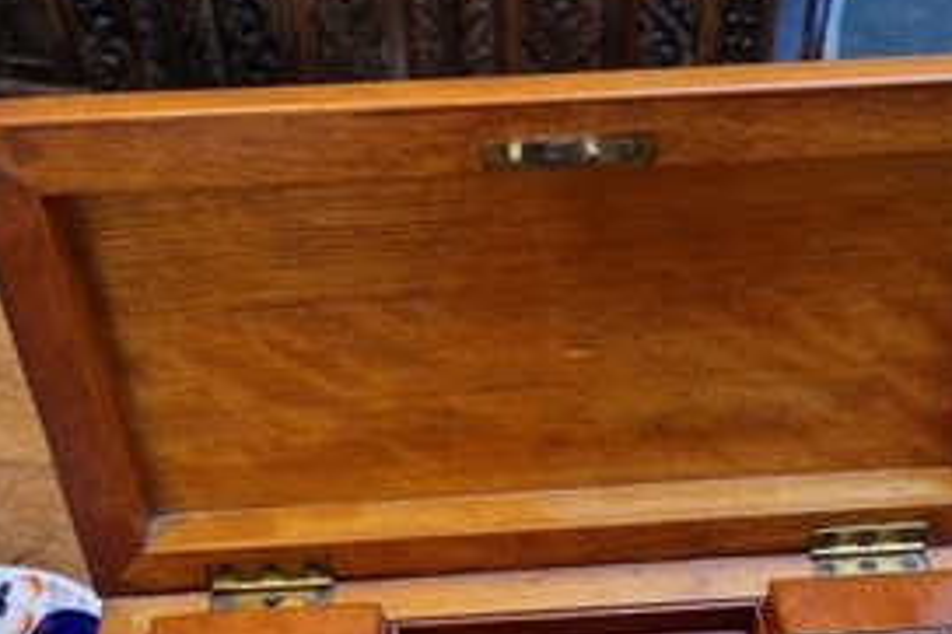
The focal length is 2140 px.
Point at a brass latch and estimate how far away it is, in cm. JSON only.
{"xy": [568, 152], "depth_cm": 57.5}
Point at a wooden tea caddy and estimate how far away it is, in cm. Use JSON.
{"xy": [579, 628], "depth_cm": 66.1}
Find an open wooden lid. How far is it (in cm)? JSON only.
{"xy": [554, 302], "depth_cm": 62.4}
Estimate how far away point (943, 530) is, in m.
0.668
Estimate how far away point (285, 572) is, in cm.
65.8
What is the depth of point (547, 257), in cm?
61.2
